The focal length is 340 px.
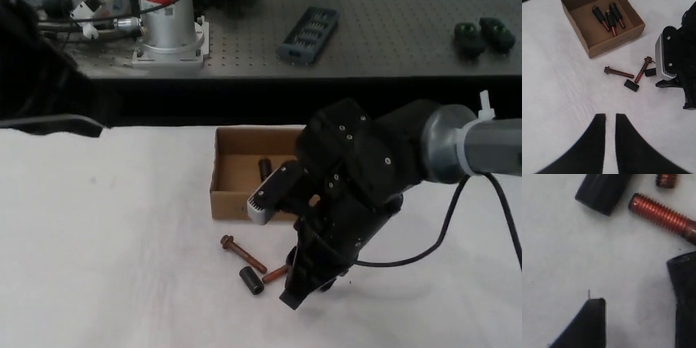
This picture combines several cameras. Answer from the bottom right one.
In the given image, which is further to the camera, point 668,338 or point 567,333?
point 668,338

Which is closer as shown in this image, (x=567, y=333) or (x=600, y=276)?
(x=567, y=333)

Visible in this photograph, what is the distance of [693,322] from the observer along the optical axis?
0.092 meters

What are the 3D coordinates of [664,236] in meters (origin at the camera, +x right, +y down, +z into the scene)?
(0.025, -0.011, 0.150)

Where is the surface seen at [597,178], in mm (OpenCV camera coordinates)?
(-5, -34, 136)

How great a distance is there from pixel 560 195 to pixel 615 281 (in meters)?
0.047

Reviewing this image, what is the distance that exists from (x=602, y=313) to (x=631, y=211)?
65 millimetres

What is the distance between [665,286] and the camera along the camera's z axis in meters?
0.153

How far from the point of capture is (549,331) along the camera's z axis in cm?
16.3

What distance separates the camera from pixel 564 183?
152mm

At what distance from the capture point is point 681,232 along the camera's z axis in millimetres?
142

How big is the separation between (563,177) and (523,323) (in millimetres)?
69

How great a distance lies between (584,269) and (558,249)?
0.59 inches

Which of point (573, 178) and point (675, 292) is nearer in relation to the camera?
point (675, 292)

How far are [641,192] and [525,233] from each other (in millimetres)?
56

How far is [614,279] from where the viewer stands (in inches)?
6.13

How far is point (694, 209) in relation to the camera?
0.482ft

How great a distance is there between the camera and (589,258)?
0.511 feet

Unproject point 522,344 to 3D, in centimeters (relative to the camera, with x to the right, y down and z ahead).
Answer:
(-3.9, 3.7, 16.5)

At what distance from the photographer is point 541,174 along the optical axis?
0.153 m

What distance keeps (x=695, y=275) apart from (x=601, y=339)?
2.24 inches
